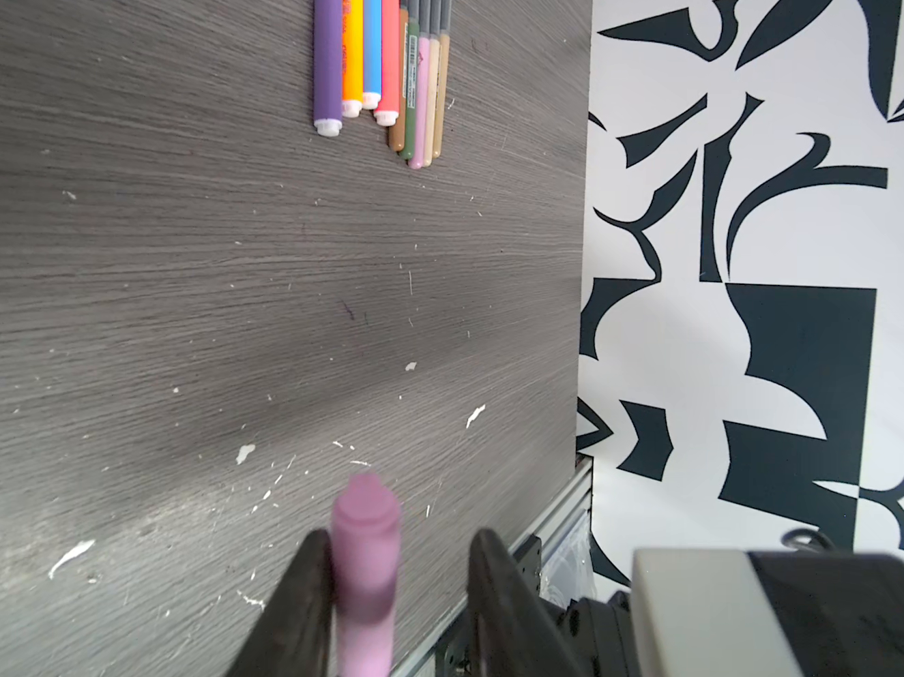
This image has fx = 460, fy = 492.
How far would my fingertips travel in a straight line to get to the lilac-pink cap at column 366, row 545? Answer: Close to 22 mm.
